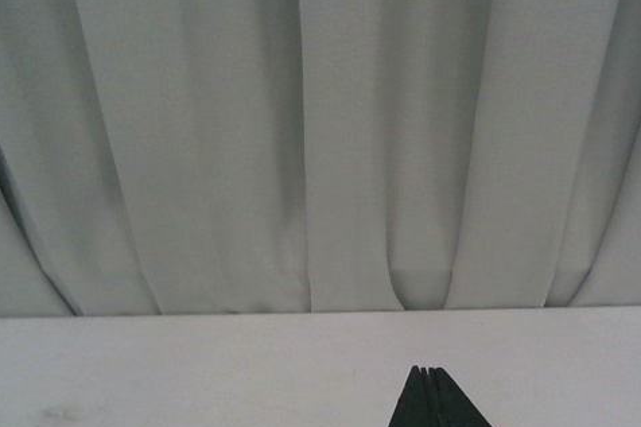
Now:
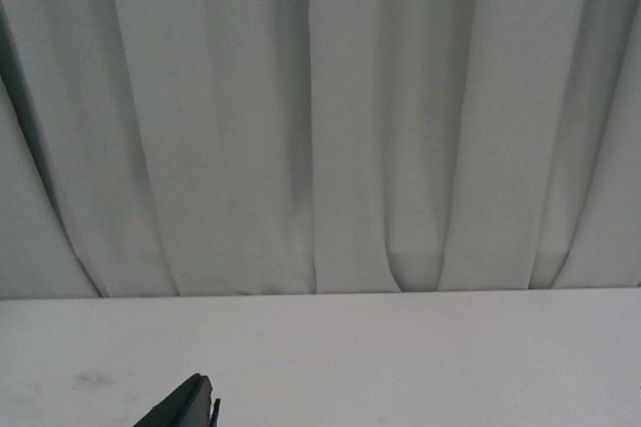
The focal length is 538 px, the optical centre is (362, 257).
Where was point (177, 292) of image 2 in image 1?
[158, 311]
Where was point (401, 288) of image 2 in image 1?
[405, 307]
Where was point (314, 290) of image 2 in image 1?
[309, 308]
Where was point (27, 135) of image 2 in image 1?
out of view
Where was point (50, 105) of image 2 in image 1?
[2, 106]
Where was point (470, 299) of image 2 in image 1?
[481, 319]
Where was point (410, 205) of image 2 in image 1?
[415, 218]
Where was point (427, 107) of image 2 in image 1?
[437, 108]
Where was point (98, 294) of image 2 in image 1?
[72, 312]
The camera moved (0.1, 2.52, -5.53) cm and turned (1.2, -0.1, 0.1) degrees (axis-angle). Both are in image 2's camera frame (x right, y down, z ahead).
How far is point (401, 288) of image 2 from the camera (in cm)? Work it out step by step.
Same point in image 1: (405, 307)
Lens distortion: small
Corrected for the turn = (405, 307) rotated by (-1.2, 0.1, -0.1) degrees = (406, 318)
Shift in y = 318 - 288 = 30 px
Pixels from centre = 318 - 257 = 61 px
Depth = (focal length * move down - pixels from centre * move ahead) / shift = (538 * 2.52 - 61 * (-5.53)) / 30 = (1355.76 - (-337.33)) / 30 = 1693.09 / 30 = 56.4 cm
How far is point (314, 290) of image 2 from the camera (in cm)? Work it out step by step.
Same point in image 1: (309, 308)
Lens distortion: small
Corrected for the turn = (309, 308) rotated by (-1.2, 0.1, -0.1) degrees = (310, 319)
Shift in y = 319 - 290 = 29 px
Pixels from centre = 319 - 257 = 62 px
Depth = (focal length * move down - pixels from centre * move ahead) / shift = (538 * 2.52 - 62 * (-5.53)) / 29 = (1355.76 - (-342.86)) / 29 = 1698.62 / 29 = 58.6 cm
